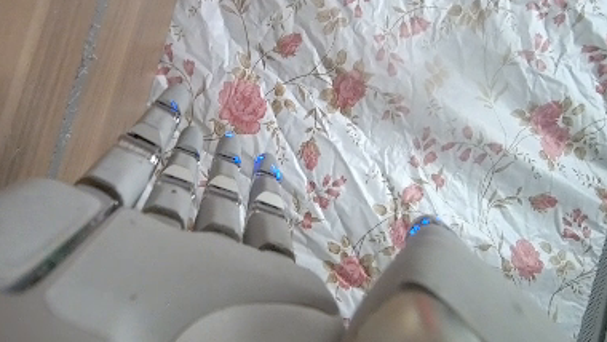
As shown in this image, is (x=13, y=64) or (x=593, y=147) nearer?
(x=13, y=64)

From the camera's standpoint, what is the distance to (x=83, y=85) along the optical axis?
0.886 ft

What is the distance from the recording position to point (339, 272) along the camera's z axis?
59.9 cm

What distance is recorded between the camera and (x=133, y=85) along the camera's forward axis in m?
0.408

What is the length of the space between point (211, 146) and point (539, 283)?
59.8 cm

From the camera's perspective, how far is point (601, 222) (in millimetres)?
710

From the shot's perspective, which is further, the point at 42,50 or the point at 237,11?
the point at 237,11

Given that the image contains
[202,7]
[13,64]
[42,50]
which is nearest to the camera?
[13,64]

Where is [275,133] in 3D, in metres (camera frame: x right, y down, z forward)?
(-0.048, -0.056, 0.562)

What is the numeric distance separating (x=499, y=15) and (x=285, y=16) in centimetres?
35.3

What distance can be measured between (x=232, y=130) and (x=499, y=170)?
1.489 ft

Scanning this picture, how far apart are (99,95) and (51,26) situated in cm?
11.7

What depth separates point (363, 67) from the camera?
0.584 m

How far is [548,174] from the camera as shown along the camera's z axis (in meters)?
0.679

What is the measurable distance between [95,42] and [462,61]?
1.848ft

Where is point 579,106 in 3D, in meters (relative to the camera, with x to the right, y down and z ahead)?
(0.457, -0.104, 0.675)

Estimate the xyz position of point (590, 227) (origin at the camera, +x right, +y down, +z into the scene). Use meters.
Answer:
(0.489, 0.088, 0.707)

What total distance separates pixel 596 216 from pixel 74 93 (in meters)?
0.825

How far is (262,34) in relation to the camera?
0.552 m

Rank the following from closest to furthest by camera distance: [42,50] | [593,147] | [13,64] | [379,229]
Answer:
[13,64] < [42,50] < [379,229] < [593,147]

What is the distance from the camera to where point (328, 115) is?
1.930 ft

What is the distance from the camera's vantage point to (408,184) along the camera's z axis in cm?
62.2
